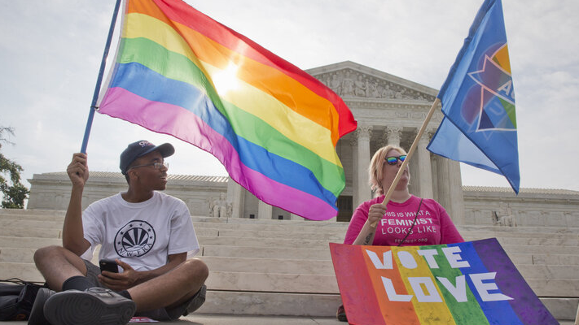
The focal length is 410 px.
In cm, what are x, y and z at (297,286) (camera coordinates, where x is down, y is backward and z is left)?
(141, -472, -9)

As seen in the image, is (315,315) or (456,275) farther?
(315,315)

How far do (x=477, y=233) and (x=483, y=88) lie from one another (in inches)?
383

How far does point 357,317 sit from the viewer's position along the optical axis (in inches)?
108

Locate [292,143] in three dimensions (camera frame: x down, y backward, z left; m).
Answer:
(-0.19, -4.17, -0.03)

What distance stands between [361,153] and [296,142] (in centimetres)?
2123

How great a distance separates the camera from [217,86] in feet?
13.2

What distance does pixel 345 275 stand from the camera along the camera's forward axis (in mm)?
3082

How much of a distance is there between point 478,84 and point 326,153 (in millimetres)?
1568

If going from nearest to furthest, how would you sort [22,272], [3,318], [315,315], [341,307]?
[3,318], [341,307], [315,315], [22,272]

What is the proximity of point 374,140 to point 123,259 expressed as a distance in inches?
1050

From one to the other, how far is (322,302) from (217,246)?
2.97 meters

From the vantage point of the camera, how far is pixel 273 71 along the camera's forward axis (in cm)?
436

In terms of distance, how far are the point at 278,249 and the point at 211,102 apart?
342 centimetres

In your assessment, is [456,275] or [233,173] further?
[233,173]

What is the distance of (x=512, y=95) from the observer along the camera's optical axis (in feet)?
11.9

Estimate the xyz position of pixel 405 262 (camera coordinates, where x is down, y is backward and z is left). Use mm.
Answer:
(784, -3217, -909)

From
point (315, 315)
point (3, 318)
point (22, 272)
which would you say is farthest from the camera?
point (22, 272)

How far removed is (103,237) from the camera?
3.24 m

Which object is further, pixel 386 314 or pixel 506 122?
pixel 506 122

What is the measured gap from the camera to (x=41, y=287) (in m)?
2.77

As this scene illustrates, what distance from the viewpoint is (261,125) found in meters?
4.09

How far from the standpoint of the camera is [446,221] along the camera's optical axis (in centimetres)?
374
